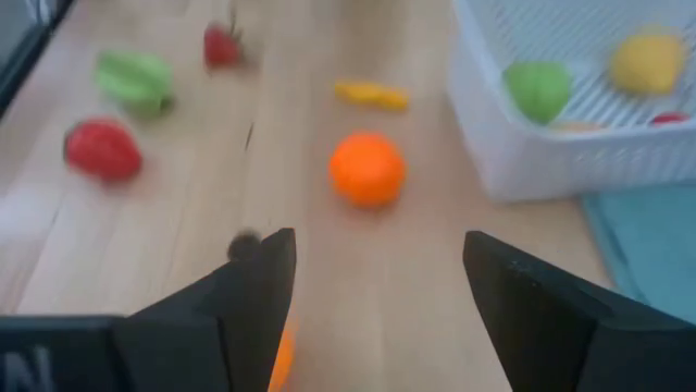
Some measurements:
Q: How far from the tips of my gripper is the orange fruit at (365, 164), in centimeters? Round it. Don't use digits.
A: Thirteen centimetres.
Q: To get the tool pointing straight at the green ball at (537, 80), which way do I go and by how much, in centimeters? Round it. Don't use digits.
A: Thirteen centimetres right, four centimetres up.
Q: Does the extended centerline of the gripper come within 5 centimetres of the basket at (537, 163)?
A: Nope.
